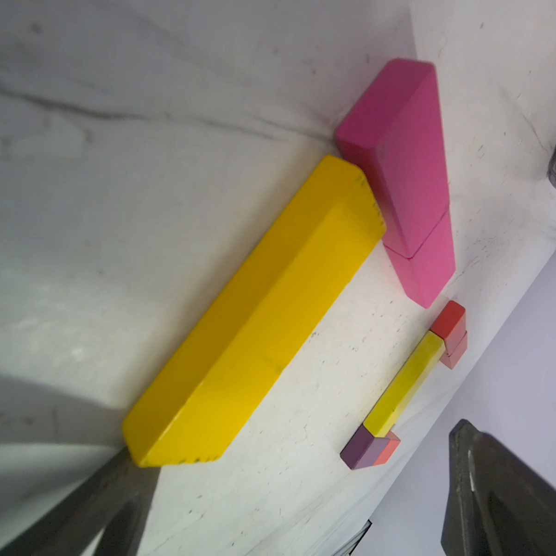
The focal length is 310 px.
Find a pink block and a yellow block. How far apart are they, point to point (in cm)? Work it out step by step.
Pink block: pixel (388, 135), depth ≈ 8.1 cm
Yellow block: pixel (197, 404), depth ≈ 8.1 cm
Difference across the image ≈ 8.2 cm
Depth difference = 8.1 − 8.1 = 0.0 cm
Total distance = √(difference across the image² + depth difference²) = √(8.2² + 0.0²) = 8.2 cm
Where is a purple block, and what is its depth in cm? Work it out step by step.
Location: (364, 448)
Opposite edges: (350, 468), (372, 436)
Size in the image = √((372 − 350)² + (468 − 436)²) = 39 px
True size ≈ 2.8 cm
Depth = focal length × true size / size in the image = 310 × 2.8 / 39 = 22.3 cm
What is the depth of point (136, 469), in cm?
8.2
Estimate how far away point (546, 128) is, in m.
0.218
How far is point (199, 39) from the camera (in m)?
0.055
